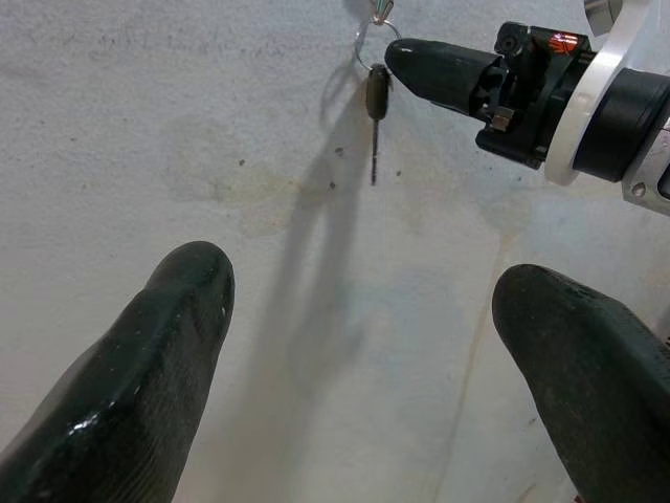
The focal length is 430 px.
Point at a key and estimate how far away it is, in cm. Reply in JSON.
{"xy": [378, 84], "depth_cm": 28.5}
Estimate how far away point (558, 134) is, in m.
0.187
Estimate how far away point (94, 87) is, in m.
0.243
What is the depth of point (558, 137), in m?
0.188
